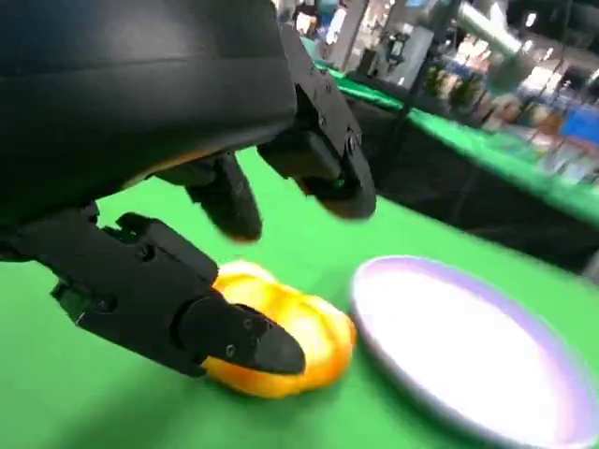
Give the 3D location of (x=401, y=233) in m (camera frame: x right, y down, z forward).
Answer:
(0.132, 0.010, 0.506)

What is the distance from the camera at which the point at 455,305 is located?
1.181 ft

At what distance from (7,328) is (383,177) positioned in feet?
2.97

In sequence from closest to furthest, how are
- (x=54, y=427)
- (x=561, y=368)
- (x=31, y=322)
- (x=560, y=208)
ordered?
1. (x=54, y=427)
2. (x=31, y=322)
3. (x=561, y=368)
4. (x=560, y=208)

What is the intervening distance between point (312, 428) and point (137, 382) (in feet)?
0.32

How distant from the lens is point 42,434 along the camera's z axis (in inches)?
6.18

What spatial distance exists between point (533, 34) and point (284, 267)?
5605mm

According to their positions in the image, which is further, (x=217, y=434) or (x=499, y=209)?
(x=499, y=209)

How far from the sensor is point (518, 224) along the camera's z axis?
0.91m

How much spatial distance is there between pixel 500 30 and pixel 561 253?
0.99m

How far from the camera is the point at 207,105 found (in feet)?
0.23

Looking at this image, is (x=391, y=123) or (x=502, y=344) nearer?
(x=502, y=344)

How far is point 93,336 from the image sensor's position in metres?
0.21

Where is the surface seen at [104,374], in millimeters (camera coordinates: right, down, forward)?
(-104, 78, 190)

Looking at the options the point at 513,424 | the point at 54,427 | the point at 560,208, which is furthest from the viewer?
the point at 560,208

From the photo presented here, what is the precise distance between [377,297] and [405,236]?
7.73 inches

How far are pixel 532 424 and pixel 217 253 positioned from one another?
266mm

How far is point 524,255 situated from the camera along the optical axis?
3.020 ft

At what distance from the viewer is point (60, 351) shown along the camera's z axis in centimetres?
19.4

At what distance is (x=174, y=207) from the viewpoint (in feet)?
1.22

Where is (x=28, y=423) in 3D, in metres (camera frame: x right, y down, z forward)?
(-0.120, 0.086, 0.159)

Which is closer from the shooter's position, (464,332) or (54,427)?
(54,427)

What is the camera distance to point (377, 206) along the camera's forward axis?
575mm
